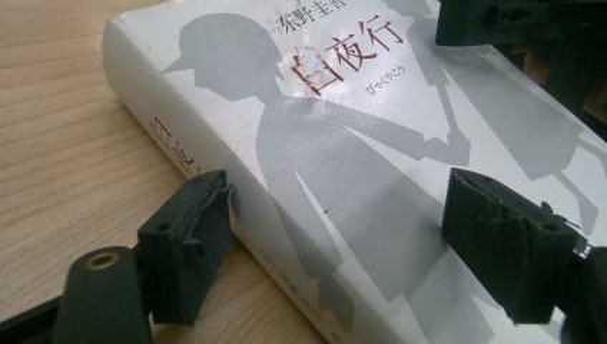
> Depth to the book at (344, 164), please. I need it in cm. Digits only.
9.4
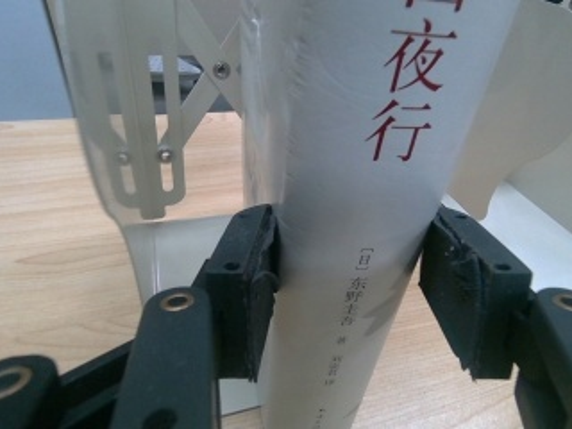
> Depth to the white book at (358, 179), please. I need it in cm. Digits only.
7.3
